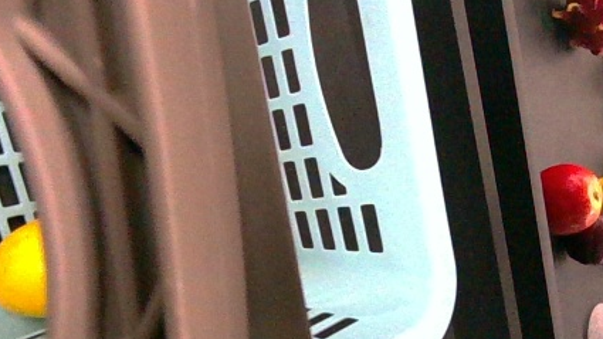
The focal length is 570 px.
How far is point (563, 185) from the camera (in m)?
0.76
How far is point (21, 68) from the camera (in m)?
0.07
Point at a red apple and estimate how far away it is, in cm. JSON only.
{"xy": [573, 195], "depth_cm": 75.5}
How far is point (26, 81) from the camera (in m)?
0.07
